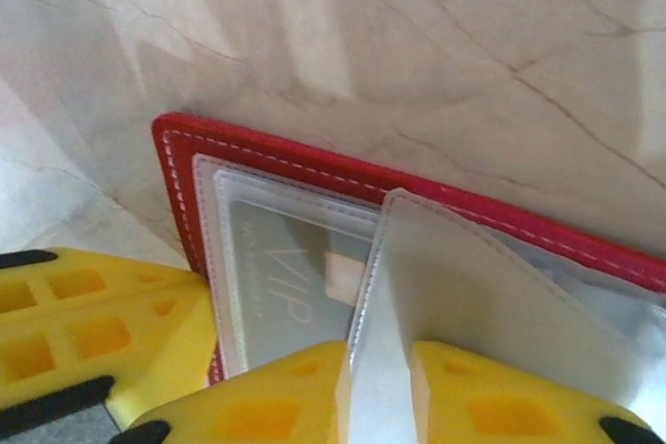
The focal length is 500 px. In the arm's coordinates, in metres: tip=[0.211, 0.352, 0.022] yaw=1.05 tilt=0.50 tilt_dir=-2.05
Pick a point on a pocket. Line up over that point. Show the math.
Pocket: pixel (290, 252)
Going straight down, the gripper lands at: (394, 347)
Gap right in the image ≈ -0.023 m
Gap up in the image ≈ 0.014 m
Image right, in the arm's axes = (cos(yaw), sin(yaw)) = (cos(1.05), sin(1.05)) = (0.498, 0.867)
Image up, in the arm's axes = (-sin(yaw), cos(yaw)) = (-0.867, 0.498)
Move = gap right × image right + gap up × image up = -0.023 × (0.498, 0.867) + 0.014 × (-0.867, 0.498) = (-0.024, -0.013) m
Goal = tip + move = (0.211, 0.352) + (-0.024, -0.013) = (0.187, 0.339) m
Length of the move = √((-0.024)² + (-0.013)²) = 0.027 m
Lined up before moving (within 0.02 m)? 0.027 ≥ 0.02, so no
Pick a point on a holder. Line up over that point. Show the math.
Holder: pixel (508, 211)
Going straight down, the gripper lands at: (394, 347)
Gap right in the image ≈ 0.018 m
Gap up in the image ≈ 0.033 m
Image right, in the arm's axes = (cos(yaw), sin(yaw)) = (cos(1.05), sin(1.05)) = (0.498, 0.867)
Image up, in the arm's axes = (-sin(yaw), cos(yaw)) = (-0.867, 0.498)
Move = gap right × image right + gap up × image up = 0.018 × (0.498, 0.867) + 0.033 × (-0.867, 0.498) = (-0.020, 0.032) m
Goal = tip + move = (0.211, 0.352) + (-0.020, 0.032) = (0.191, 0.384) m
Length of the move = √((-0.020)² + 0.032²) = 0.038 m
Lined up before moving (within 0.02 m)? 0.038 ≥ 0.02, so no
